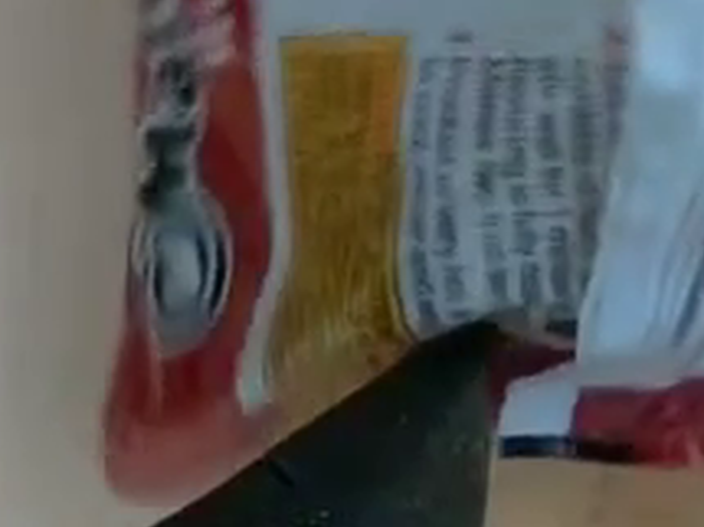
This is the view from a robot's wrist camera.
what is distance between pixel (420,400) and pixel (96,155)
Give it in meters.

approx 0.059 m

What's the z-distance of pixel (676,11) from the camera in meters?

Roughly 0.084 m.

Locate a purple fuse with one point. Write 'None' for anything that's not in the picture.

None

